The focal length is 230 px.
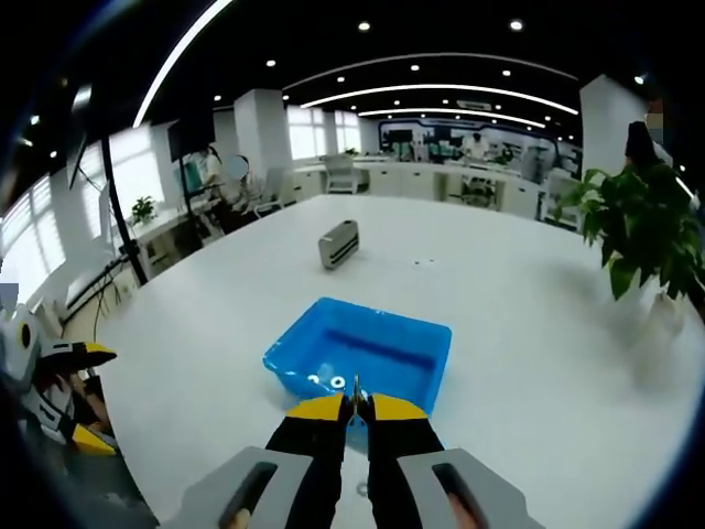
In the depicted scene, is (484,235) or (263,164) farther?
(263,164)

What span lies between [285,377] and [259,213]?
7.090 ft

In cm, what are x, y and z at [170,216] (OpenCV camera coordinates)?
(-176.8, -62.5, 164.1)

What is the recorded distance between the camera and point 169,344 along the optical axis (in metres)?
0.30

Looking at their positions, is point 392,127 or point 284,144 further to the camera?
point 392,127

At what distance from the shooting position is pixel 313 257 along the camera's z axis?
52.3 cm

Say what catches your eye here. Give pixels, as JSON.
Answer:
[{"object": "tweezers", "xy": [356, 385]}]

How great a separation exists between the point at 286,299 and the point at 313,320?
5.12 inches

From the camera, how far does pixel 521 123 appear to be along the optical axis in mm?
3347

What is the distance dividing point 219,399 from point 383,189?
2721mm

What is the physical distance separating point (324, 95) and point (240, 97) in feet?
6.80

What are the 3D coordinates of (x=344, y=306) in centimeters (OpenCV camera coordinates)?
(-1.4, 3.0, 28.3)

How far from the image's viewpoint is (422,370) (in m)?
0.25

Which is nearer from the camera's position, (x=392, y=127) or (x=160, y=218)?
(x=160, y=218)

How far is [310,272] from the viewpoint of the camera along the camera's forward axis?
1.518ft

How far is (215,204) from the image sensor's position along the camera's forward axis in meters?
1.86

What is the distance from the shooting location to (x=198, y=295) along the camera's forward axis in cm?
42.0

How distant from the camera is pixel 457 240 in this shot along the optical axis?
1.813ft
